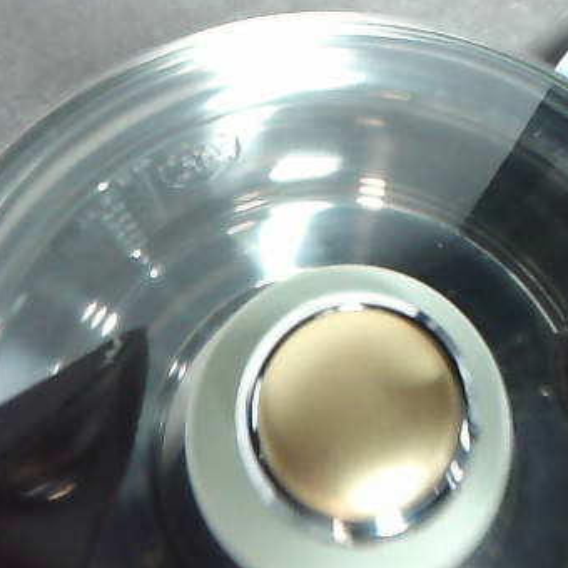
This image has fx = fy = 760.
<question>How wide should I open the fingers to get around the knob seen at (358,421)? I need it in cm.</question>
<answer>approximately 3.8 cm</answer>
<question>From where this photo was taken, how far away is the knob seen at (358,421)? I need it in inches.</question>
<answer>approximately 5.5 in</answer>
